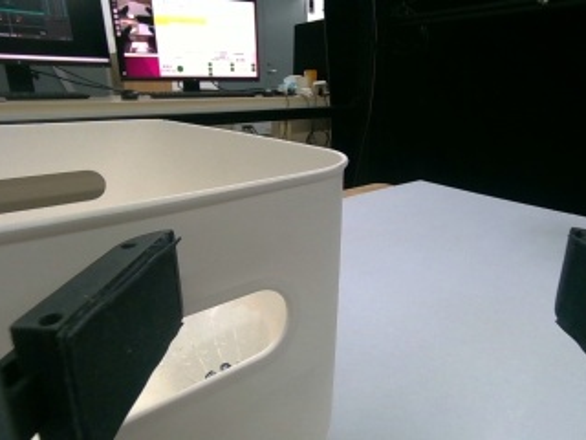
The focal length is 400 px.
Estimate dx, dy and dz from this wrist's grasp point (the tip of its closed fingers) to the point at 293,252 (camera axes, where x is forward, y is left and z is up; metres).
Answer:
(0.024, 0.018, -0.003)

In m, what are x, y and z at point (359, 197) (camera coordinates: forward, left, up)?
(0.649, -0.111, 0.038)

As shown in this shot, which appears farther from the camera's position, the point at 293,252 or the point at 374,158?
the point at 374,158

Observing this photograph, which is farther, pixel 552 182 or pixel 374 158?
pixel 374 158

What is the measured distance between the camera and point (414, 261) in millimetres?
410

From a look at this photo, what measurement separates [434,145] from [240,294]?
1372 millimetres

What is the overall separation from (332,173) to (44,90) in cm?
211.6

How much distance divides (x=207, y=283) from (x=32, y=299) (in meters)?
0.04

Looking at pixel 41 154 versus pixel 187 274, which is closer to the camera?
pixel 187 274

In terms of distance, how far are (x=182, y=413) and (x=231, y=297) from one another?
1.54 inches

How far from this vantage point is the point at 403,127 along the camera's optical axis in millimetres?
1488

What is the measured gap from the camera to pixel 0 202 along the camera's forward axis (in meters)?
0.30

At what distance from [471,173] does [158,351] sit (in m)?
1.34

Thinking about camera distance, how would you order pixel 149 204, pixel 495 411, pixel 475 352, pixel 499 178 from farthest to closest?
pixel 499 178 → pixel 475 352 → pixel 495 411 → pixel 149 204

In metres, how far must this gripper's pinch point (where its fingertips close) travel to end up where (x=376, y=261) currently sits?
0.31

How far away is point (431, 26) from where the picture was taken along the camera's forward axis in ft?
4.39

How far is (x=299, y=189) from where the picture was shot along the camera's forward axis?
0.427ft

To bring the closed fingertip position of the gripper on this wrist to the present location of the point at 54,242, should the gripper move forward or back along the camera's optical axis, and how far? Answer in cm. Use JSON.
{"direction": "back", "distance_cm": 2.2}

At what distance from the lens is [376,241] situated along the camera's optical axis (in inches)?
18.27

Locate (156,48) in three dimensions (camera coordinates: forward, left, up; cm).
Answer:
(169.0, 56.2, 71.1)

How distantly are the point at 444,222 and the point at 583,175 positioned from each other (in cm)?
71.9

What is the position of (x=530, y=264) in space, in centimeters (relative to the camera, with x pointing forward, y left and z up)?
(39.0, -24.5, -4.6)

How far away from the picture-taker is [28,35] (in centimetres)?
145.6

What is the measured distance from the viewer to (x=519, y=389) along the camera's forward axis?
0.757ft

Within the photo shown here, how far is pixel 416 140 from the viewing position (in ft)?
4.71

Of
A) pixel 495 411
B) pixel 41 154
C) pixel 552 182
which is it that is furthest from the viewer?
pixel 552 182

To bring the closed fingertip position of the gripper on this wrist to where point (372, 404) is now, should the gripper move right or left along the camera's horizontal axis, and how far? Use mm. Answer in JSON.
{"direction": "right", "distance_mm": 28}
